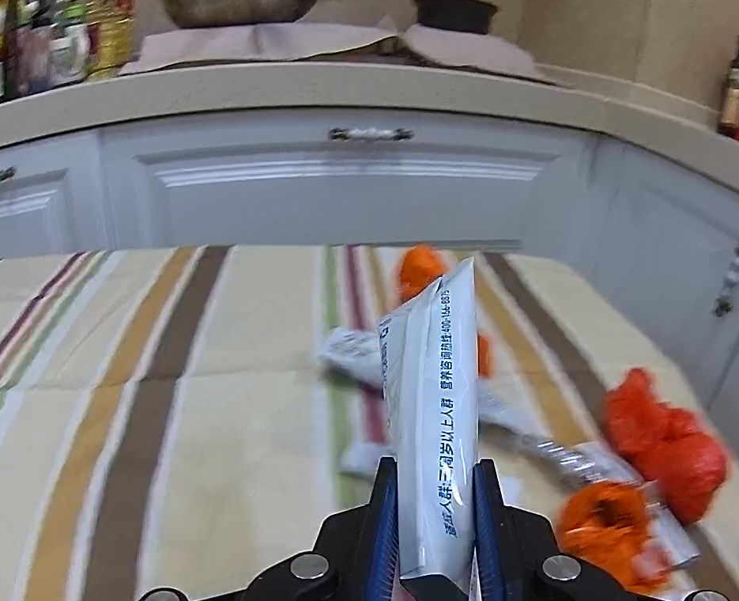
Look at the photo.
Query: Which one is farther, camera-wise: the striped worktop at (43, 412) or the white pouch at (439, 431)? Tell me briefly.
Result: Probably the striped worktop.
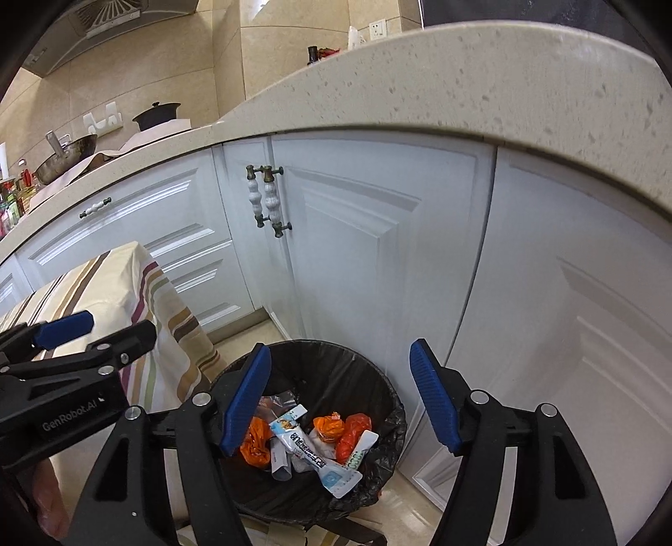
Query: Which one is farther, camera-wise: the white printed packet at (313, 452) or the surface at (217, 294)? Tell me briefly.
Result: Probably the surface at (217, 294).
